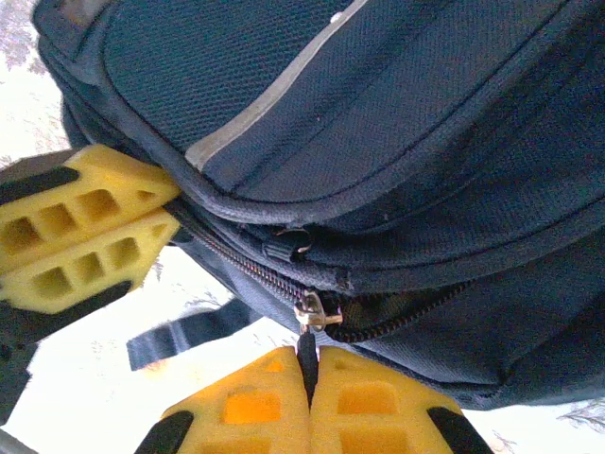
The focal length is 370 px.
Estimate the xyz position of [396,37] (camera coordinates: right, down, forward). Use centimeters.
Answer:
(2.3, -4.8, 9.3)

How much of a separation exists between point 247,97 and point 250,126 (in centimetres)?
1.0

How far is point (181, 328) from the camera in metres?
0.28

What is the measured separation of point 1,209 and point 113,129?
0.167 feet

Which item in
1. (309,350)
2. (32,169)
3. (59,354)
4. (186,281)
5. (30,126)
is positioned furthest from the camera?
(30,126)

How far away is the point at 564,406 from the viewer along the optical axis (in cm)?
18.7

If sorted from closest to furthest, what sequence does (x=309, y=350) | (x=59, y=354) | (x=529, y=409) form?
(x=309, y=350) < (x=529, y=409) < (x=59, y=354)

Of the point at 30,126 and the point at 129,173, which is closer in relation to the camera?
the point at 129,173

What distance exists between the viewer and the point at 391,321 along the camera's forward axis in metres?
0.10

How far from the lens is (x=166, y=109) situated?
117mm

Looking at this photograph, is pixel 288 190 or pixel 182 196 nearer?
pixel 288 190

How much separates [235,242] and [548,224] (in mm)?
80

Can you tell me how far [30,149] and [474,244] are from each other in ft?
1.53

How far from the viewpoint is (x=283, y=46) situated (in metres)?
0.11

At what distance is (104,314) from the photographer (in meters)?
0.32

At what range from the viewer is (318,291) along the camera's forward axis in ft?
0.31

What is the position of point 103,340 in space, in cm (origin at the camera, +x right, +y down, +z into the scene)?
(-17.4, 9.9, 31.6)

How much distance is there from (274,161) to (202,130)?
1.06 inches

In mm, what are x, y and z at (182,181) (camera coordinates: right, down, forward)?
(-36, -13, 107)

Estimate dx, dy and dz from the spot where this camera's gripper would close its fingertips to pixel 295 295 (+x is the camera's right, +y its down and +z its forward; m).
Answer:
(-0.004, -0.017, 0.005)

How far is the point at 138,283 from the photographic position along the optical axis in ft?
0.47

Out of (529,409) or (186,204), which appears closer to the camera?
(186,204)

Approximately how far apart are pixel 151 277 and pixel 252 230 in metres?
0.24

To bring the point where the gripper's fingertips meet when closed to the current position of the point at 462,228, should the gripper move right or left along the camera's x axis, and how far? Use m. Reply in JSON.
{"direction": "right", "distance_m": 0.039}

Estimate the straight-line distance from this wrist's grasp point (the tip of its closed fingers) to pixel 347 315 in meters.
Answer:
0.02

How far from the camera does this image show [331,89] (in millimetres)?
97

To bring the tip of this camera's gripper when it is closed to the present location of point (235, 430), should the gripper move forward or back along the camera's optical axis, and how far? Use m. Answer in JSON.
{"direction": "back", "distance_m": 0.035}
